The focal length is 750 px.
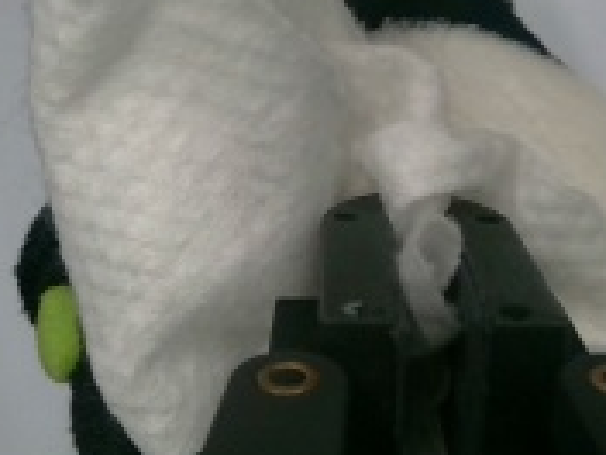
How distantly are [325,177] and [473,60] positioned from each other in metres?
0.071

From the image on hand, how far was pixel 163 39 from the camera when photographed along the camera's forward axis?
9.7cm

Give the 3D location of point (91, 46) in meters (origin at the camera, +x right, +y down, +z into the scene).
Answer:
(-0.027, -0.023, 0.095)

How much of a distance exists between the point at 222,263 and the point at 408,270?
0.026m

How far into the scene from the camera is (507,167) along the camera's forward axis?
0.124 metres

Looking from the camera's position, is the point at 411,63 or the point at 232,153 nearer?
the point at 232,153

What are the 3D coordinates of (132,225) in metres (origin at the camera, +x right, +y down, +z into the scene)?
(-0.023, 0.000, 0.101)

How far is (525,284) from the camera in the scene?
3.26 inches

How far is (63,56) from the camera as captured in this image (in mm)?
95

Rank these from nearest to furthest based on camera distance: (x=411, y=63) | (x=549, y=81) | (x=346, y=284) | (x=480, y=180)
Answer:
(x=346, y=284) → (x=480, y=180) → (x=411, y=63) → (x=549, y=81)

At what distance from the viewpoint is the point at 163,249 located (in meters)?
0.101

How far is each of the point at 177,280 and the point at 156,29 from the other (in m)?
0.033

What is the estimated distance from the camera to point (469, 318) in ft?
0.272

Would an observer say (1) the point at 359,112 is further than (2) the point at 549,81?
No

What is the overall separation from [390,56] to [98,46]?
0.064 meters

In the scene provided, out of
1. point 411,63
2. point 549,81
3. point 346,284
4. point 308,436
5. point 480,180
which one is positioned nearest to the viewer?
point 308,436

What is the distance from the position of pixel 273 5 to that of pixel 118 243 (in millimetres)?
40

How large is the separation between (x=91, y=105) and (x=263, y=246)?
0.098ft

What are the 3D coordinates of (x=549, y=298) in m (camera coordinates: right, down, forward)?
(0.027, 0.008, 0.080)

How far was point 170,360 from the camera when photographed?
10.5 centimetres

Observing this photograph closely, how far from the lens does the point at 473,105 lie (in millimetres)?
162

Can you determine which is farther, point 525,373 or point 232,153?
point 232,153

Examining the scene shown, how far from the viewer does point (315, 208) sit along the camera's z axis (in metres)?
0.113
